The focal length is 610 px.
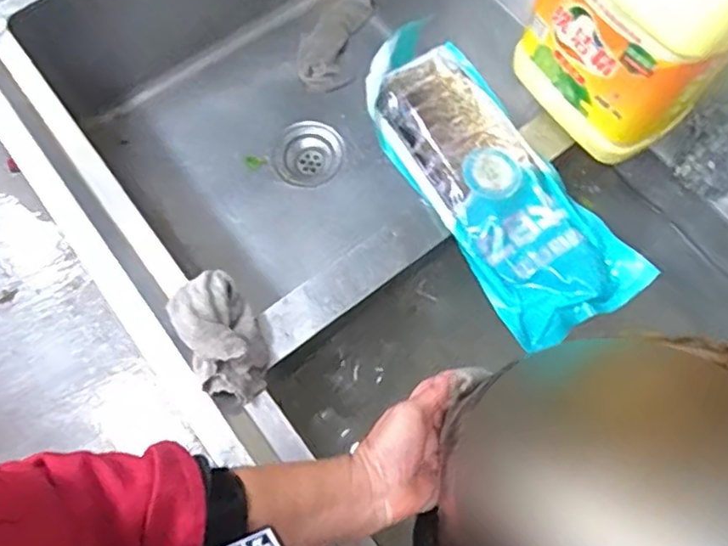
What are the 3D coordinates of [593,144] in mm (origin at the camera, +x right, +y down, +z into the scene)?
(257, -144, 686)

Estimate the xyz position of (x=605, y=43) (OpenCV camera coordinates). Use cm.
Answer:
(22.9, -21.7, 57.9)

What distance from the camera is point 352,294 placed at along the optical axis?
653 mm

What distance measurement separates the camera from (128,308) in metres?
1.48

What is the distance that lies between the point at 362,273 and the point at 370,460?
0.24 metres

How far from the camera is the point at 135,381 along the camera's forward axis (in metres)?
1.46

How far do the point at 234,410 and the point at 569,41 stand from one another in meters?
0.50

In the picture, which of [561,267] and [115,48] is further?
[115,48]

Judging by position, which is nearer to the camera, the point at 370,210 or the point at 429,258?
the point at 429,258

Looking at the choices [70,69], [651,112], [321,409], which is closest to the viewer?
[651,112]

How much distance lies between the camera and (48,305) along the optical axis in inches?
57.97

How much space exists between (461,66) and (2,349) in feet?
4.16

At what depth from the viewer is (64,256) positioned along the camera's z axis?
1493mm

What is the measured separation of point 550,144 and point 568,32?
0.13 m

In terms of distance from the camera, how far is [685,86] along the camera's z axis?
0.58 m

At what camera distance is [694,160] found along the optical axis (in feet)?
2.22

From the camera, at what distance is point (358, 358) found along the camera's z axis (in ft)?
2.34

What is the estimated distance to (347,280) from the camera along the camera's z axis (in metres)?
0.66

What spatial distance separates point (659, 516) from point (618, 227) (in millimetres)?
486

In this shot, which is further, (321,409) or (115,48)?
(115,48)

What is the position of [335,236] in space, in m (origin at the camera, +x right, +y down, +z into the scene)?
(-0.045, -0.057, 0.954)

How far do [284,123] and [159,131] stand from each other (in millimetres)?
200

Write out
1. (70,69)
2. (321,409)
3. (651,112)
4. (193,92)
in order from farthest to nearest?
(193,92) > (70,69) > (321,409) > (651,112)
